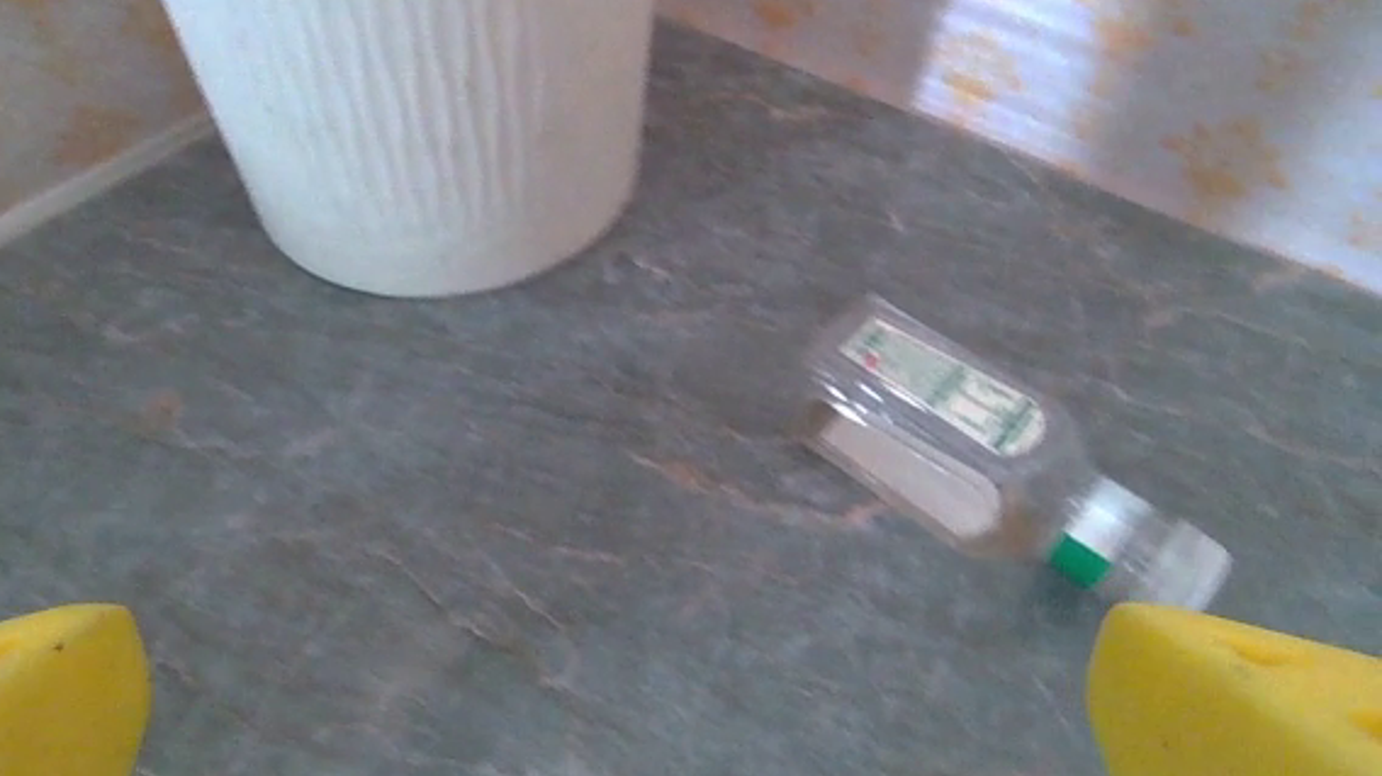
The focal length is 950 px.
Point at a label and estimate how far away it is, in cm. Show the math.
Location: (996, 414)
Edges: (852, 338), (1039, 439)
Size in pixels = sqrt((1039 - 852)^2 + (439 - 338)^2) = 213 px
Actual size ≈ 7.7 cm
Distance from the camera = focal length * actual size / size in pixels = 950 * 7.7 / 213 = 34.3 cm
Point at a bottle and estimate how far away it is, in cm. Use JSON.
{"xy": [920, 419], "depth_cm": 35.5}
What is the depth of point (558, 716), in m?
0.335
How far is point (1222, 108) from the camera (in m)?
0.486
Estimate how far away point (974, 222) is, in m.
0.523
